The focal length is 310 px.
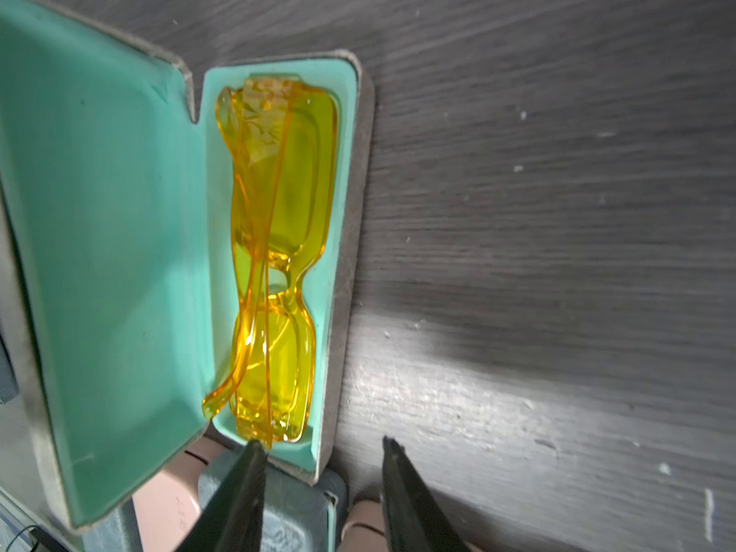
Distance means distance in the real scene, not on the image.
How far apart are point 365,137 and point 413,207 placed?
0.095 feet

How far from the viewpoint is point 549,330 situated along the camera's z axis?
0.109 metres

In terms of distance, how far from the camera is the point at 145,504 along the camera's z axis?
0.553ft

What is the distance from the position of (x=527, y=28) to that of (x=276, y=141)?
0.259ft

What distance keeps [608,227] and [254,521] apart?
0.125 metres

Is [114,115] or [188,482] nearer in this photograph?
[114,115]

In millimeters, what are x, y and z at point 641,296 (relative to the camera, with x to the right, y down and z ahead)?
(77, 5, 99)

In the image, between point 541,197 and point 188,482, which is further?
point 188,482

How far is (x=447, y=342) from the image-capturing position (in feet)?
0.400

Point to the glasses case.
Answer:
(94, 248)

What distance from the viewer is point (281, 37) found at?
120mm

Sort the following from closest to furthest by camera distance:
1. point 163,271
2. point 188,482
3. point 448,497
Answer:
point 163,271 → point 448,497 → point 188,482

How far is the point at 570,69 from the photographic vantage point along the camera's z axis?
0.093m

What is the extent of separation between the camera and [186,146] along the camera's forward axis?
116 mm

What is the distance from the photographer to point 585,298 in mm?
104

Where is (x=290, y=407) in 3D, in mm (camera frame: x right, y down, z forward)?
(-32, 50, 122)

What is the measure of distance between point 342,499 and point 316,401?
0.186 ft

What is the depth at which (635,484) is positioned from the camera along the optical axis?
110mm
